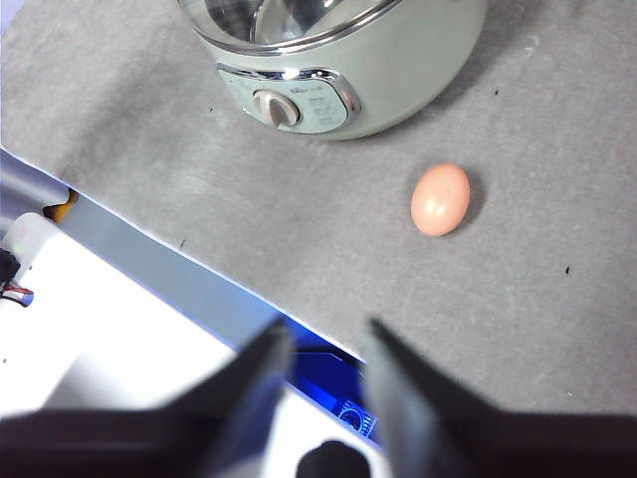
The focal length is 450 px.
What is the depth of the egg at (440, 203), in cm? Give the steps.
Actual size ≈ 5.6 cm
Edges: (440, 164), (440, 235)
Apparent size = 235 - 164 = 71 px
Distance from the camera = focal length * actual size / apparent size = 450 * 5.6 / 71 = 35.5 cm
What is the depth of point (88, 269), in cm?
48.2
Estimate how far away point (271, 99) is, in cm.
34.5
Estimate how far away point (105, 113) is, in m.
0.57
